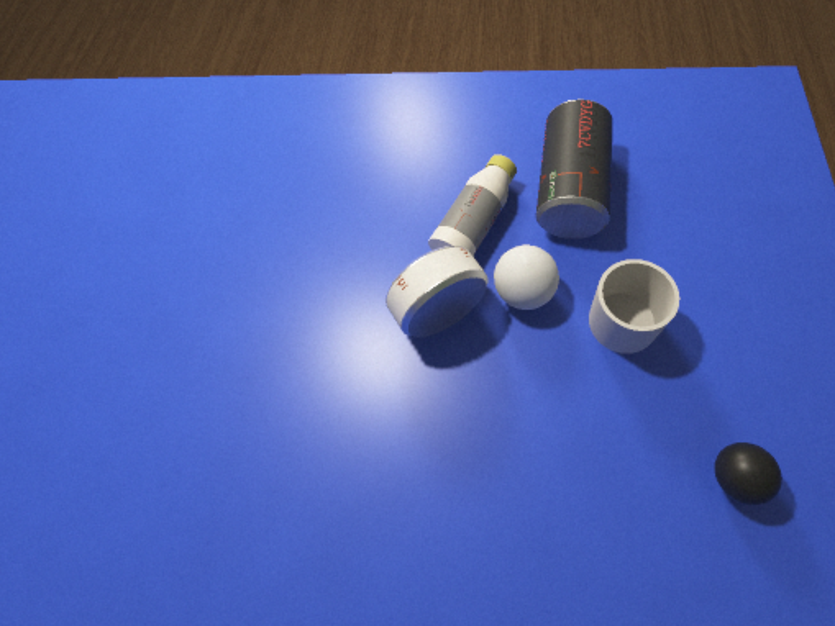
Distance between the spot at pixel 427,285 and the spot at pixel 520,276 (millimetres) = 82 millimeters
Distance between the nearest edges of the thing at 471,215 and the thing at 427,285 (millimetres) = 7 millimeters
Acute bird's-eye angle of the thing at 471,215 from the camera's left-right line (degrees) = 59°
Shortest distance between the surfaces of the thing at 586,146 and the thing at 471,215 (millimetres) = 24 millimeters
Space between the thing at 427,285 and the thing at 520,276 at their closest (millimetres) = 7 millimeters
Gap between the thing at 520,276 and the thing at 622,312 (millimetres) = 32 millimeters
